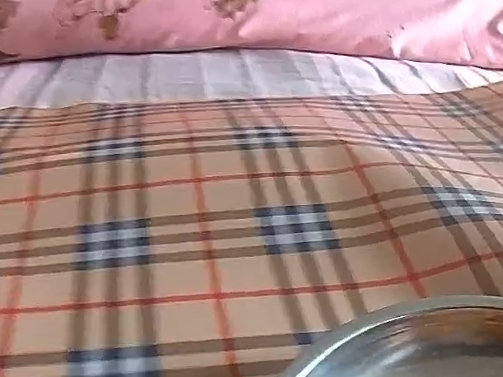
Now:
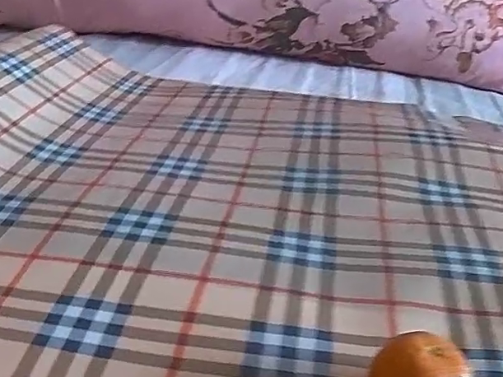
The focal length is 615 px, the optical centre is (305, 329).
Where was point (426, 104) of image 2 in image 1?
[37, 99]
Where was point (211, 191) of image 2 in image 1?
out of view
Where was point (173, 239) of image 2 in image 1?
out of view
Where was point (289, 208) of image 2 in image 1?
out of view
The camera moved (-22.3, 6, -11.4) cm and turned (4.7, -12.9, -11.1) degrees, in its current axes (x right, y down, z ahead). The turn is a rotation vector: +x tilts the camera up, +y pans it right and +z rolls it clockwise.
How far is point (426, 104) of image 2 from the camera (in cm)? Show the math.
Same point in image 1: (37, 99)
Lens distortion: too large to triangulate
Depth by eye ≈ 66.4 cm
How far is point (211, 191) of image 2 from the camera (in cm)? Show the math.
Same point in image 1: out of view, so can't triangulate
Depth by eye ≈ 41.2 cm
